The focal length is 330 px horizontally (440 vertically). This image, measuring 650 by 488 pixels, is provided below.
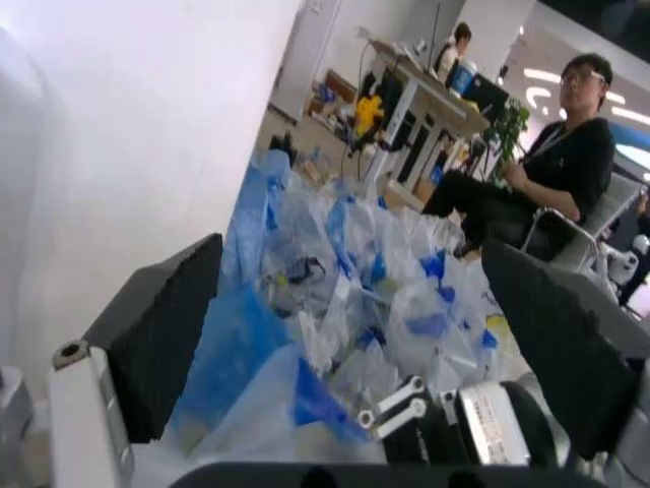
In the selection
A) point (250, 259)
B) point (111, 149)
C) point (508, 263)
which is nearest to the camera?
point (508, 263)

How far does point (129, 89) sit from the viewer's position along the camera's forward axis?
1.117ft

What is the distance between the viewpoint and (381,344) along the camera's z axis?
81.6 cm

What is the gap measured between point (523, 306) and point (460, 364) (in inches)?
29.64

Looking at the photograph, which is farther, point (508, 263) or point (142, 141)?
point (142, 141)

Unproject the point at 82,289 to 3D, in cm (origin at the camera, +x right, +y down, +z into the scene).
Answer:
(-29.6, 3.8, 39.7)

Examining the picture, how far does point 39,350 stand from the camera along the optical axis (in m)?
0.380

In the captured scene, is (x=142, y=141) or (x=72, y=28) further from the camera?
(x=142, y=141)

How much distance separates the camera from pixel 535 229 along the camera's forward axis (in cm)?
158.5

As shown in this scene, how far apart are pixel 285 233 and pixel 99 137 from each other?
64.2cm

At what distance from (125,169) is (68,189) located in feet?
0.201

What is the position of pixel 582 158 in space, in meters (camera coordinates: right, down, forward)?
(1.256, -0.328, 1.597)

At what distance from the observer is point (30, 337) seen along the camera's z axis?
36.3 cm

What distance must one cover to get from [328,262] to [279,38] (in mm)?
466

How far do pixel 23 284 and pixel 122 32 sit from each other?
0.216 meters

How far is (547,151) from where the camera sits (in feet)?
5.599

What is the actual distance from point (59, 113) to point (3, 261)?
10.8cm

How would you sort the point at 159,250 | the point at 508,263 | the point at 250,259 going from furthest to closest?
the point at 250,259
the point at 159,250
the point at 508,263

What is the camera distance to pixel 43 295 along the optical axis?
0.354m

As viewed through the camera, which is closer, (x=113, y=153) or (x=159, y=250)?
(x=113, y=153)

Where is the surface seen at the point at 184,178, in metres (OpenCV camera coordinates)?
(-0.202, -0.074, 0.470)

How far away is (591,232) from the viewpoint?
1.584m

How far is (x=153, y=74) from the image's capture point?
14.04 inches
